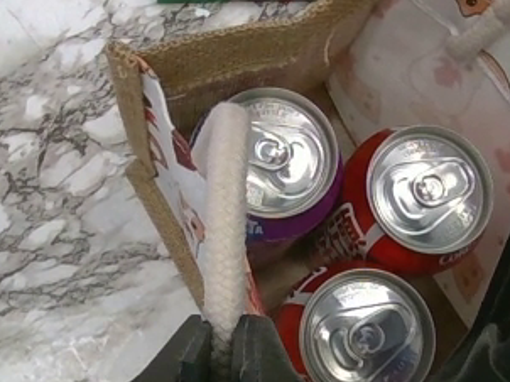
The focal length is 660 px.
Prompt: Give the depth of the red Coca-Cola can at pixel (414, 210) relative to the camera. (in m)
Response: ~0.264 metres

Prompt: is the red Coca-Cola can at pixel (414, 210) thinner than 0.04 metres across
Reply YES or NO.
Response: NO

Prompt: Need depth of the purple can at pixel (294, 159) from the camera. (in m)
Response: ~0.262 metres

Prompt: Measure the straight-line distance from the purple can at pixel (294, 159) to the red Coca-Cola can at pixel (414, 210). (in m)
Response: ~0.052 metres

